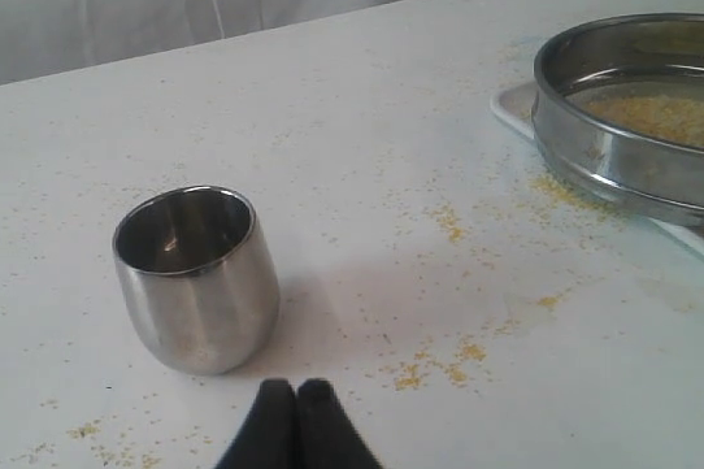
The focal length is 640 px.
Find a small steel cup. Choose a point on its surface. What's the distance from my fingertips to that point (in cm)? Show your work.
Where the fingertips would meet: at (295, 426), depth: about 12.0 cm
Small steel cup: at (205, 320), depth: about 28.2 cm
Ahead = object depth - fingertip depth = 28.2 - 12.0 = 16.2 cm
Right of the fingertips: about -3.7 cm
Down from the fingertips: about -0.4 cm
Straight-line distance = sqrt(ahead^2 + right^2 + down^2) = sqrt(16.2^2 + (-3.7)^2 + (-0.4)^2) = 16.6 cm
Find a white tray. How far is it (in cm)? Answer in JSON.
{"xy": [512, 103], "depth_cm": 49.2}
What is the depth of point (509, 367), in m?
0.300
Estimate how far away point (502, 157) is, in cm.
43.7
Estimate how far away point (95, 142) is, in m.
0.536
